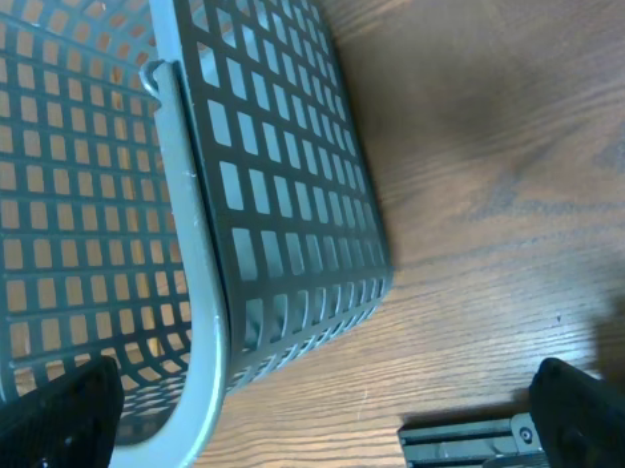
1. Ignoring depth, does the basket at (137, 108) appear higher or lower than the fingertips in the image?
higher
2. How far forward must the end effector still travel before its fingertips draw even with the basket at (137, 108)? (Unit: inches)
15.2 inches
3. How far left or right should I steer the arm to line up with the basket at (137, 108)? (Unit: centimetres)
left 19.3 centimetres
